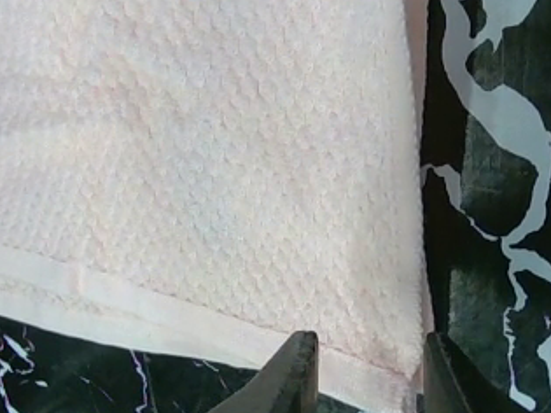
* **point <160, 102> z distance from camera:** 7.5 inches
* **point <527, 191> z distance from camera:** 5.8 inches
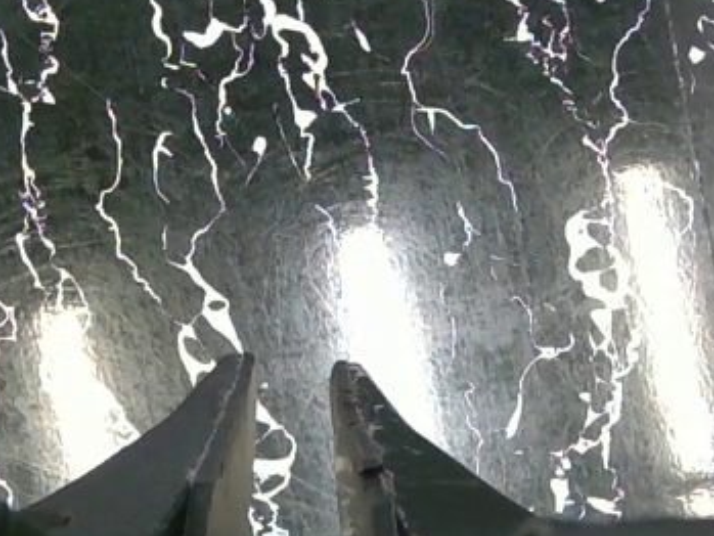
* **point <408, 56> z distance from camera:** 12.8 inches
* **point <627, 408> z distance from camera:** 13.6 inches
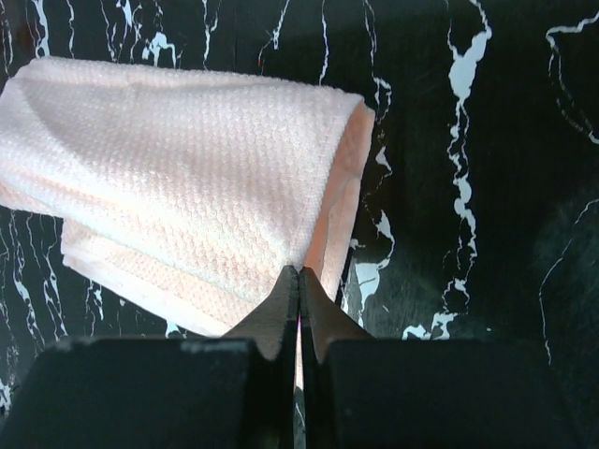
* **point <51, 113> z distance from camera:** 8.6 inches
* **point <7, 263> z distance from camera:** 14.8 inches
